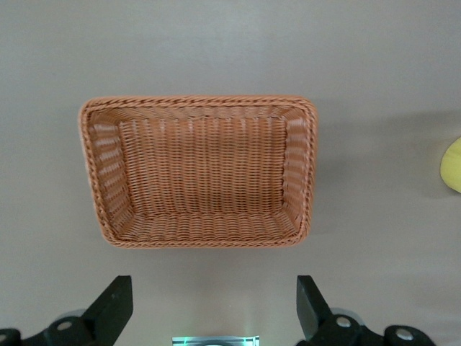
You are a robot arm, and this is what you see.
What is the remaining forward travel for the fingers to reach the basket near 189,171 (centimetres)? Still 31.7 centimetres.
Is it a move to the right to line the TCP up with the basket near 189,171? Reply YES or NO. NO
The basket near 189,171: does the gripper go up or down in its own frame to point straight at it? It's up in the gripper's frame.
